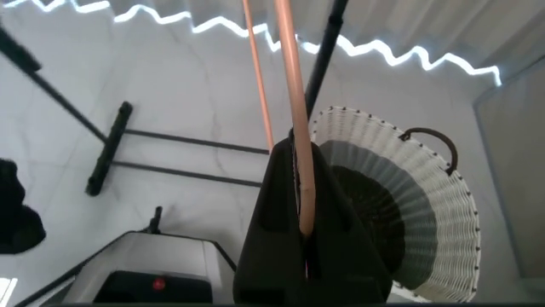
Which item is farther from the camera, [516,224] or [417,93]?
[417,93]

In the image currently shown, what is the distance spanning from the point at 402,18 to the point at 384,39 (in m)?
0.164

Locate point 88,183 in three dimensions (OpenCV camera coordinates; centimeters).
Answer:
(-68.1, 11.1, 100.4)

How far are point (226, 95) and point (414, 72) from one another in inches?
36.51

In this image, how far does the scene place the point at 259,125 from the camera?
119.1cm

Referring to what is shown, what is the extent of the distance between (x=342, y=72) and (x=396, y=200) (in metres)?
0.695

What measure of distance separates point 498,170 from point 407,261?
0.696 metres

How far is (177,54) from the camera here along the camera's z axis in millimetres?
1294

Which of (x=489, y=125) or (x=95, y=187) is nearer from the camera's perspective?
(x=95, y=187)

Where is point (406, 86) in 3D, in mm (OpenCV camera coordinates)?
(649, -326, 1320)

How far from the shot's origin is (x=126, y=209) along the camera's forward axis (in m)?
1.014

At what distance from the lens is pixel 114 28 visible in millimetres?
1314

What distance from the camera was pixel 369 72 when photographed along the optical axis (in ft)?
4.385

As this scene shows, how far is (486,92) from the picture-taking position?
1.292 m

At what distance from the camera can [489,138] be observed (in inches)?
48.43

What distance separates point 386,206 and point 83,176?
1.130 meters

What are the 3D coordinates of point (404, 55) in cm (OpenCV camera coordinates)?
(65.8, -49.1, 135.4)

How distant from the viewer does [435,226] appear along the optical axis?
75.1cm

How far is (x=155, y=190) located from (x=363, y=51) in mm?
1161

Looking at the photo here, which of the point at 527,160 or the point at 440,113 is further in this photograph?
the point at 440,113

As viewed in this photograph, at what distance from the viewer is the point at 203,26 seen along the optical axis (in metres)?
1.362
